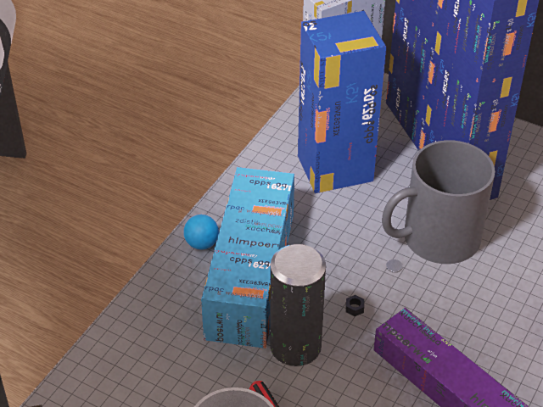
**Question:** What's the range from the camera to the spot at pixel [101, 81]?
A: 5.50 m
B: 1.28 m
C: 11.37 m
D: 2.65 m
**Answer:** D

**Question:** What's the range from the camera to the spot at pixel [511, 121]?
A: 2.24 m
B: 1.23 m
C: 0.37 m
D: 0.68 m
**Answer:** B

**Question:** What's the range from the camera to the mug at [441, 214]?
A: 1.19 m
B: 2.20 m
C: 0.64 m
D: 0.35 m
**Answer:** A

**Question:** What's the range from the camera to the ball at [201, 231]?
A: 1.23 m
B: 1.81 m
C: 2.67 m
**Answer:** A

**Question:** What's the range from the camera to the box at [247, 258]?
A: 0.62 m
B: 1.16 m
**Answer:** B

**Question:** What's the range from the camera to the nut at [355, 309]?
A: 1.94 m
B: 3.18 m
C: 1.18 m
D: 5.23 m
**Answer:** C

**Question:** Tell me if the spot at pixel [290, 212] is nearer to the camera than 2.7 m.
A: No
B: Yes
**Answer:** B

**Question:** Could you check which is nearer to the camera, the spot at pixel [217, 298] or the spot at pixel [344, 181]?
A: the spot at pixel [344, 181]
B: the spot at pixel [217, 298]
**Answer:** B

